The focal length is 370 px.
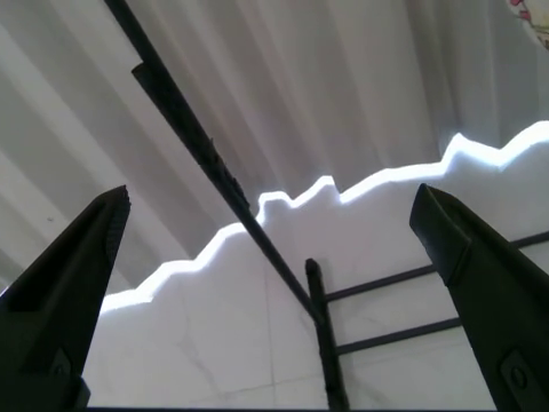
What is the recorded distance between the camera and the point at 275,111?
3.575 ft

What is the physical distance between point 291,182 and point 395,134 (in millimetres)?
355

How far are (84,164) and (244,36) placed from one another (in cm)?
59.0

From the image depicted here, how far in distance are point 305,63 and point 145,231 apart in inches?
29.07

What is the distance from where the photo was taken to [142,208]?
3.912ft

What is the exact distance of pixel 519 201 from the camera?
0.97 metres

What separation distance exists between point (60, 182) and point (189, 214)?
41.8 centimetres

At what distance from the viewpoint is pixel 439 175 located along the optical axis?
1.11 metres

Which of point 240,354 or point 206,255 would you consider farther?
point 206,255

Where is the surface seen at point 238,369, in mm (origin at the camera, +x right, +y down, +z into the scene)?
(-92, 407, 915)

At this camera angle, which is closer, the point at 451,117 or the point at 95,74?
the point at 95,74

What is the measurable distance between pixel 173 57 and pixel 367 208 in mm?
684

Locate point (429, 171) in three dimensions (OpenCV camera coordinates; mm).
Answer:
(452, -102, 1137)

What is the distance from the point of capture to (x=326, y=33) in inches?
37.34

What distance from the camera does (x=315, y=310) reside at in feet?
2.79

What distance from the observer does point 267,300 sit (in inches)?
40.24

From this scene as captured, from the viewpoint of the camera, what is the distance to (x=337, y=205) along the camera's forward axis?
117.3 centimetres

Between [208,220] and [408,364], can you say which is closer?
[408,364]

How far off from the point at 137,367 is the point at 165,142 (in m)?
0.65

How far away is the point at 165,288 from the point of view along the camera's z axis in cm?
116.9

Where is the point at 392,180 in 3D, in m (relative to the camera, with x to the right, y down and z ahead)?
(0.354, -0.077, 1.162)
